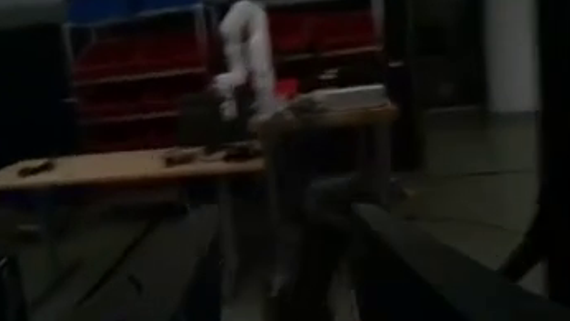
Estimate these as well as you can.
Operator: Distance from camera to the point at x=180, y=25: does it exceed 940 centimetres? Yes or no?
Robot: no
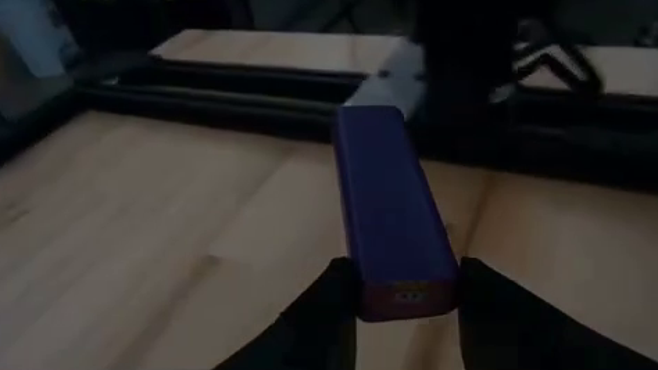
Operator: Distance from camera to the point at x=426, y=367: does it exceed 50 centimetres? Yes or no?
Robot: no
